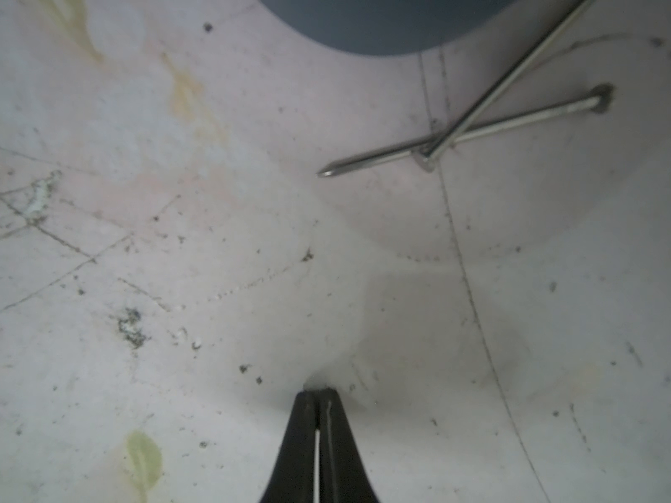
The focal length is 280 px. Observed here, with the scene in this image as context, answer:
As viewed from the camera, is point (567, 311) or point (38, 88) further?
point (567, 311)

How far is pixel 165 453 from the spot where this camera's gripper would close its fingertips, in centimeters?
6.1

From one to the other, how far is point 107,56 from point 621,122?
138mm

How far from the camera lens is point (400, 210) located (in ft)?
0.273

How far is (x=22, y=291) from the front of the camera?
0.083 meters

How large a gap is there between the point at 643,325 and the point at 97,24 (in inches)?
6.98

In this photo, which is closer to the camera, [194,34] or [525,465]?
[194,34]

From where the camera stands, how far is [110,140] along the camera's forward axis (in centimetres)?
7.4

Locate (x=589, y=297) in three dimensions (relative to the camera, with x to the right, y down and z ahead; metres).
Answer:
(0.077, 0.013, 0.093)

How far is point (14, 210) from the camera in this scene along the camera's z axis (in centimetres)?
7.7

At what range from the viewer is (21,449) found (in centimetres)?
9.8

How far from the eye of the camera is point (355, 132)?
0.253ft

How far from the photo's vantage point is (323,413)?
0.086 m

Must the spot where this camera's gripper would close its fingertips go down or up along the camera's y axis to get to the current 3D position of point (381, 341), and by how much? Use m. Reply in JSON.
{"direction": "up", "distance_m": 0.022}

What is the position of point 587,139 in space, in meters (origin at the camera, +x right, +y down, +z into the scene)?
(0.068, -0.028, 0.081)

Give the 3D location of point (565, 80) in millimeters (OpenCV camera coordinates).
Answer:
(59, -41, 77)

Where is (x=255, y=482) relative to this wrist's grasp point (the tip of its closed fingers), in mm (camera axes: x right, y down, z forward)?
(-24, 33, 10)

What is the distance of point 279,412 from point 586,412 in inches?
4.13

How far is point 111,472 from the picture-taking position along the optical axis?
102 millimetres

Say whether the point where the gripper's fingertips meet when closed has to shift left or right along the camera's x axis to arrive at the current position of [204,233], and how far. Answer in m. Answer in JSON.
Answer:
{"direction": "left", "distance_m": 0.032}

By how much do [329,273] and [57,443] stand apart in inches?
4.67

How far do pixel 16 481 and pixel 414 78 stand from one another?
0.193 meters

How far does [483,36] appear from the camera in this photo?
7.3 centimetres
